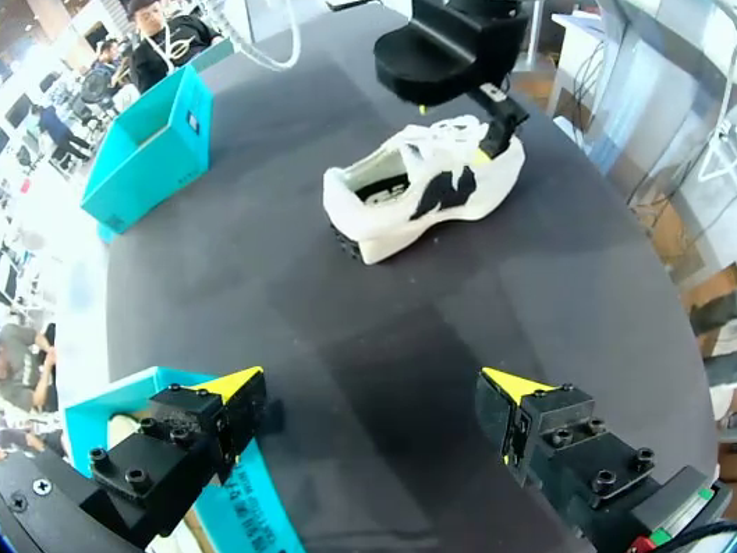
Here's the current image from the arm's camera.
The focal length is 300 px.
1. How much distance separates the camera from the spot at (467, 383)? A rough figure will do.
Maybe 30 cm.
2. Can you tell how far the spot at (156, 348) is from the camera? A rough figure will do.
About 39 cm.
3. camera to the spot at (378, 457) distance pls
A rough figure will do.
I'd estimate 29 cm.
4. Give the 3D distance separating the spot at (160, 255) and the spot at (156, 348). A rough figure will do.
Looks like 18 cm.
